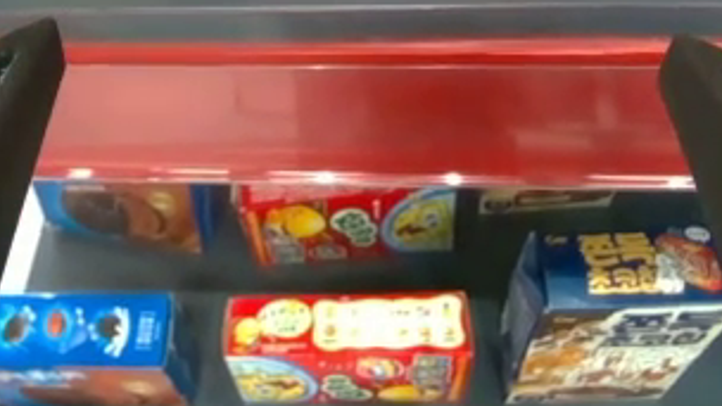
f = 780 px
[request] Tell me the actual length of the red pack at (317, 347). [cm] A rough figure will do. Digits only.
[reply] 15
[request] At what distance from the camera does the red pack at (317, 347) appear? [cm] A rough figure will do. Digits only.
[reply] 47
